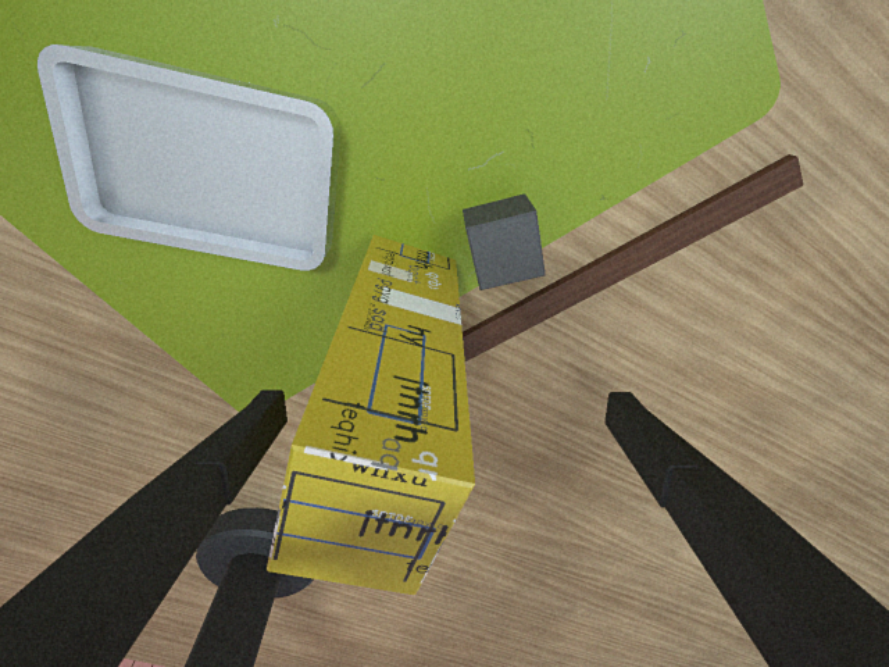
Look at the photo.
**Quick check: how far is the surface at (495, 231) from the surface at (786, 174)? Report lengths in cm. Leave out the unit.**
13.8

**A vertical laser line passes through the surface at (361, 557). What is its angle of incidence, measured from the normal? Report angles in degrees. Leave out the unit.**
0

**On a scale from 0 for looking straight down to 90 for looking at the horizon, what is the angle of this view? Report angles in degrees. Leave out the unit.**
31

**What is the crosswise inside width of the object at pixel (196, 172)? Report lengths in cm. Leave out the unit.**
6.2

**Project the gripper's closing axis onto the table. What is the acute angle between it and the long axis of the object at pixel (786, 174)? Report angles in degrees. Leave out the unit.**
33

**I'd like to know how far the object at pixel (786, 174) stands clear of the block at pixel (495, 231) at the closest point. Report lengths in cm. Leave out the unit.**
2.2

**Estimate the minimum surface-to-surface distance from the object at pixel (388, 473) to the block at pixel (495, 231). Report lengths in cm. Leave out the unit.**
0.9

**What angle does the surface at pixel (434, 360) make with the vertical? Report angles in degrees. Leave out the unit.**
0

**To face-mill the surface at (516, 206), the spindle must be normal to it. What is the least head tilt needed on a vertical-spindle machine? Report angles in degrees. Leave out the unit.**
90

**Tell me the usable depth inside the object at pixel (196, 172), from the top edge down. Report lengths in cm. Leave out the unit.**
1.1

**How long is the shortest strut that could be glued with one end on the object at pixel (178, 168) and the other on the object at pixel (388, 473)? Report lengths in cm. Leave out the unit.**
1.9

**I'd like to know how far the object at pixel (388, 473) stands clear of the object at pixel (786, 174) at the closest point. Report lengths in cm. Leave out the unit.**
0.8

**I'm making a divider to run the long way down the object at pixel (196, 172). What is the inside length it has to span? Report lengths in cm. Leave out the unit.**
10.0

